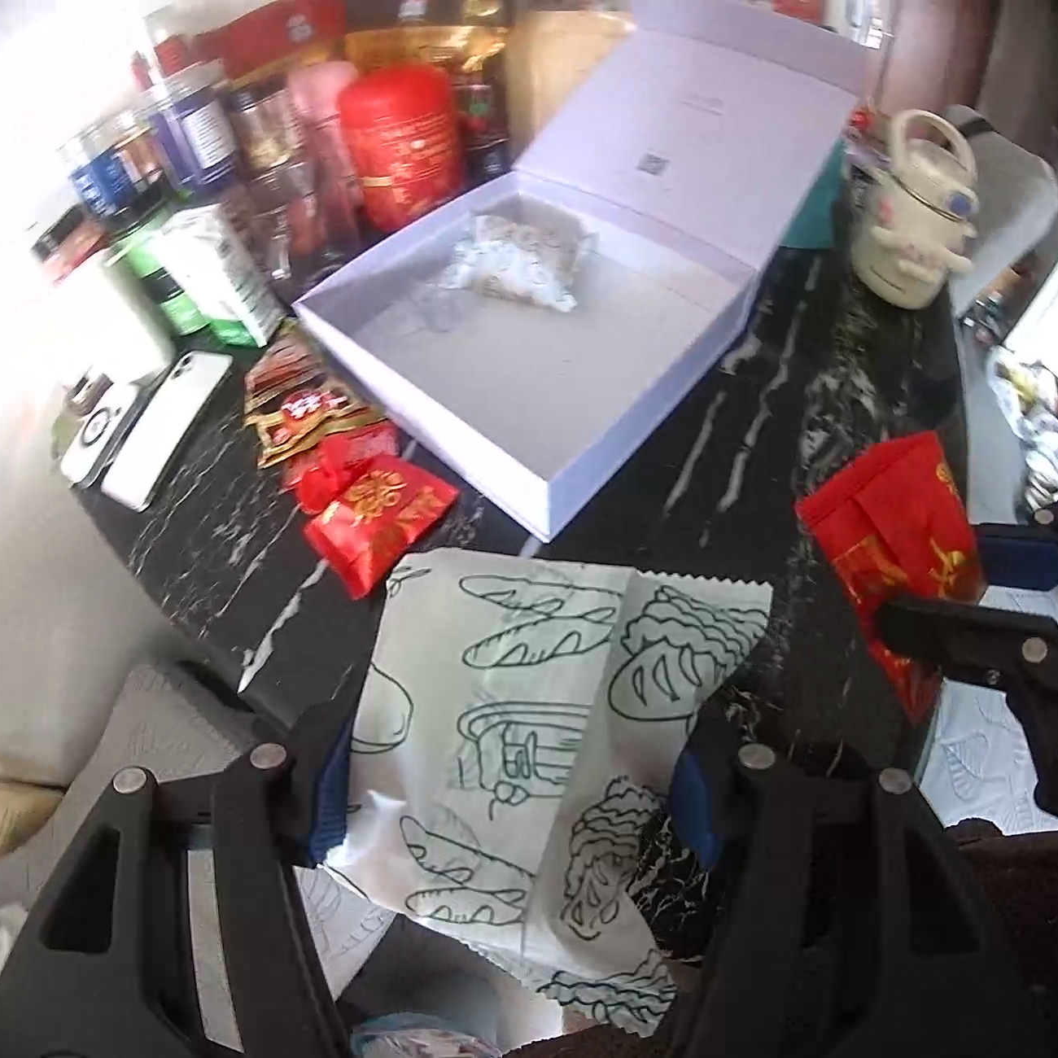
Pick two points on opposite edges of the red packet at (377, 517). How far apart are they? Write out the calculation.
Real size ≈ 7.4 cm
Endpoints: (331, 565), (424, 470)
Apparent size = √((424 − 331)² + (565 − 470)²) = 133 px
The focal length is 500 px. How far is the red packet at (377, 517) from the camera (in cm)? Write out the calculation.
Depth = focal length × real size / apparent size = 500 × 7.4 / 133 = 27.8 cm
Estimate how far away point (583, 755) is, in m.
0.071
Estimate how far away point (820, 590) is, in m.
0.244
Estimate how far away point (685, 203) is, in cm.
28.9
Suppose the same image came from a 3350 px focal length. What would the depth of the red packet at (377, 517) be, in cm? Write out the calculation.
Depth = focal length × real size / apparent size = 3350 × 7.4 / 133 = 186.4 cm
